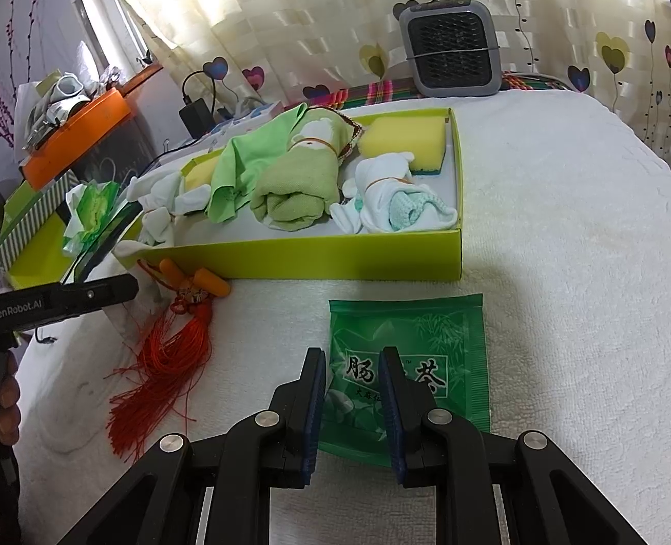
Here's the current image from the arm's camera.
Find the distance between the yellow sponge near x=407, y=136 and the camera. In cm, please. A rough figure will do. Answer: 20 cm, roughly.
Find the distance between the flat green sachet near x=428, y=339 and the camera. In cm, please. A rough figure will do. Answer: 13 cm, roughly.
Find the distance between pixel x=159, y=492 and the camera. In cm, please. A rough figure will do. Answer: 5 cm, roughly.
Find the distance between pixel x=208, y=198 and the camera. In cm, please. A rough figure will do. Answer: 23 cm, roughly.
Find the distance between pixel x=184, y=449 and the camera. In cm, please. A rough figure will do. Answer: 6 cm, roughly.
Find the distance between pixel x=458, y=99 and the camera. In cm, please. A rough figure will do. Answer: 33 cm, roughly.
